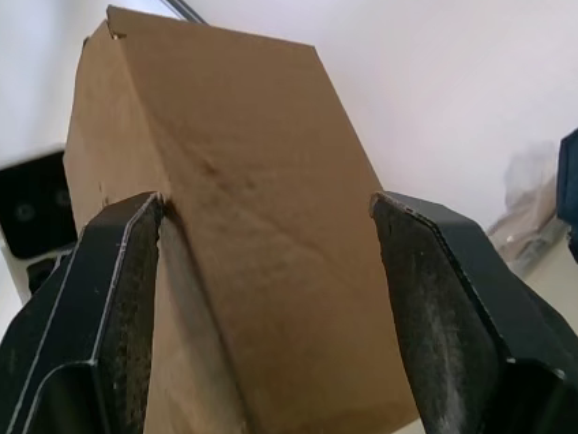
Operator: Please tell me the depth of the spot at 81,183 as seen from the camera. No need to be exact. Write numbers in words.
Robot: Fourteen centimetres.
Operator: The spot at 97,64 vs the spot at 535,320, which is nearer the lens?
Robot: The spot at 535,320.
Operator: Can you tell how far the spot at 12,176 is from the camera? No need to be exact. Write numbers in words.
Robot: Twenty-one centimetres.
